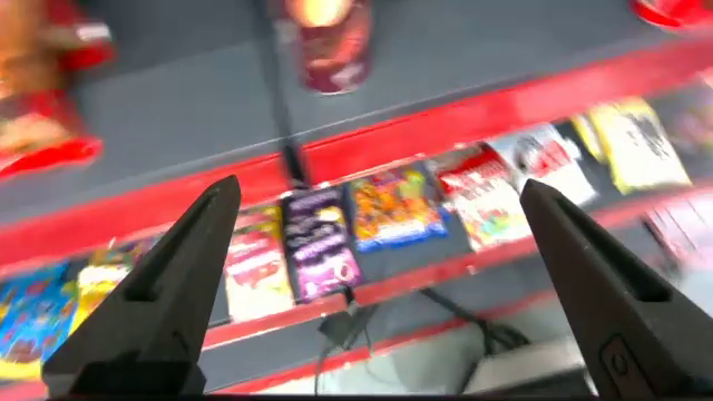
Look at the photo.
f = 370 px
Kindly provide the distance between the surface at 412,265 and the surface at 402,79. Answer in centimeters.
41.4 centimetres
From where the camera is, is the surface at 412,265 the more distant one compared to the surface at 402,79? Write 1 for yes and 0 for no.
1
Please determine how far apart the surface at 252,367 and the surface at 355,222 are. Answer in centimeters.
57.2 centimetres
What distance separates the surface at 252,367 from the camera (centimeters)?
97.3 centimetres
Is the surface at 188,290 further away from the camera than the surface at 355,222? Write 1 for yes and 0 for no.
0
Which sits in front relative to the camera, the surface at 67,177 or the surface at 329,328?
the surface at 67,177
Distance between the surface at 188,290 and the surface at 67,177 please
Answer in centimeters.
29.2 centimetres
